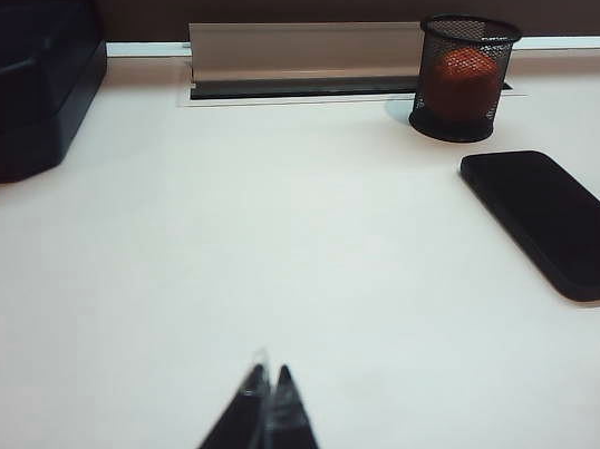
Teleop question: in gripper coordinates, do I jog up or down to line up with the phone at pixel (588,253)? down
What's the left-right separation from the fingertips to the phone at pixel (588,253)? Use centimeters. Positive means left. -17.7
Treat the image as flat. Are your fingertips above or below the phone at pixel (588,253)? Below.
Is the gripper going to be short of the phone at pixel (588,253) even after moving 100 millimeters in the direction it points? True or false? True.
